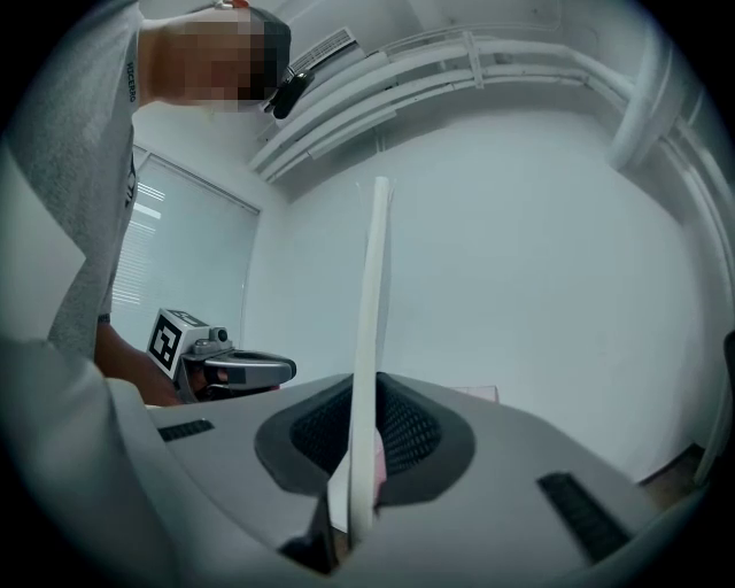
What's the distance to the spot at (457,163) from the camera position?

Approx. 0.760 m.

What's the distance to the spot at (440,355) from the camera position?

Approx. 0.686 m.

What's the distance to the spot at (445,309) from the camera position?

Approx. 0.714 m.

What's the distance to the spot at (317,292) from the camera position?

Approx. 1.097 m.

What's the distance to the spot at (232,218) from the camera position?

Approx. 1.117 m.

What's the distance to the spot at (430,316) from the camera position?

Approx. 0.739 m.

